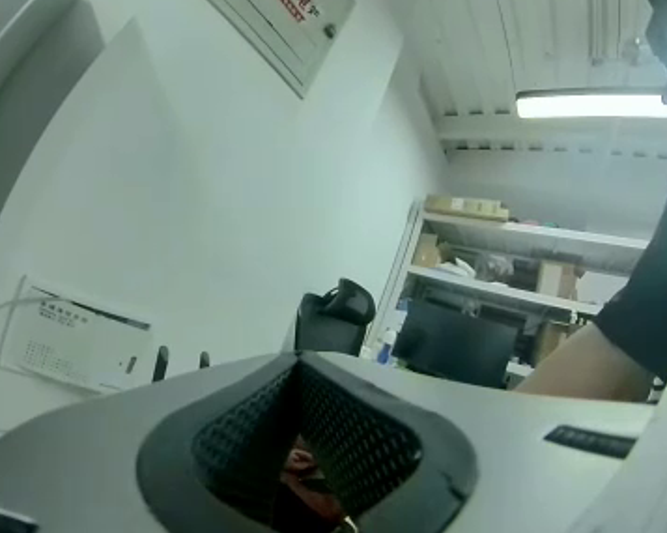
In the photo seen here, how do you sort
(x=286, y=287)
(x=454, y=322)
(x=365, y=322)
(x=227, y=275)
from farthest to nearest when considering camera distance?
(x=454, y=322) → (x=365, y=322) → (x=286, y=287) → (x=227, y=275)

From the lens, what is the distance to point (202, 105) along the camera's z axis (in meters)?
0.566

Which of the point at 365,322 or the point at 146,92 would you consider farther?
the point at 365,322

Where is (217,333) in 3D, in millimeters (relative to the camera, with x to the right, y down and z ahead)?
(-332, 206, 793)

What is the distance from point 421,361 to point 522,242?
1.138m

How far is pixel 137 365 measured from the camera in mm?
593

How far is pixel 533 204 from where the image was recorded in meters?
2.267

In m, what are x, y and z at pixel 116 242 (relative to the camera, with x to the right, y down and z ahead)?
(-0.470, -0.035, 0.513)

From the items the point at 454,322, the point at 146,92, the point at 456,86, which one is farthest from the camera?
the point at 456,86

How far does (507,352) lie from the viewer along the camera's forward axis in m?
1.388

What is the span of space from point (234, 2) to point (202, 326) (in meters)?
0.908

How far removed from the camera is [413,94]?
1.861m

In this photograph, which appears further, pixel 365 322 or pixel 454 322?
pixel 454 322

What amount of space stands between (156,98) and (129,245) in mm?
343

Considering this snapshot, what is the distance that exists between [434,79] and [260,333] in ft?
7.437

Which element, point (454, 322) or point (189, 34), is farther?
point (454, 322)

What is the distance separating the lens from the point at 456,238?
2.279 m

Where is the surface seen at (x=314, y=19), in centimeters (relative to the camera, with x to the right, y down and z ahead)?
(-4.4, -82.8, 72.7)

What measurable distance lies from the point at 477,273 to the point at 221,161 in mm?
2207

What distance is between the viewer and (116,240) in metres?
0.512

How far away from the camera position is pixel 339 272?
1.561 m

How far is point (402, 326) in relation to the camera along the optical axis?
169.3 centimetres

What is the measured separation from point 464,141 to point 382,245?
5.237 ft
